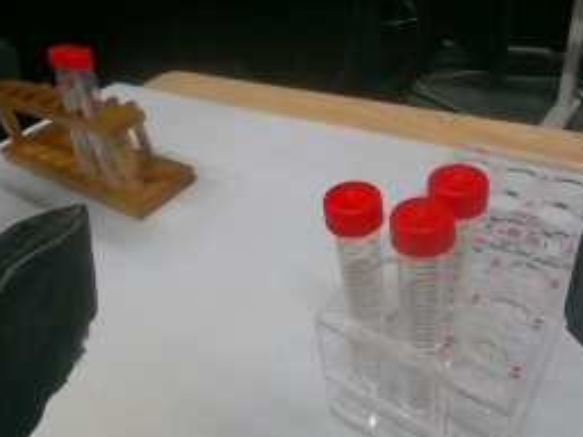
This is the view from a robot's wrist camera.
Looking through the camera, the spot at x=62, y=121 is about 15.3 inches away.
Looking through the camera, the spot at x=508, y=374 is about 6.9 inches away.
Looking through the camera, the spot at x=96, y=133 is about 14.4 inches away.
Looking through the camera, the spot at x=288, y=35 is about 62.1 inches away.
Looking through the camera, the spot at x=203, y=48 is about 66.0 inches away.
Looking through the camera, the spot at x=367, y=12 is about 59.8 inches away.
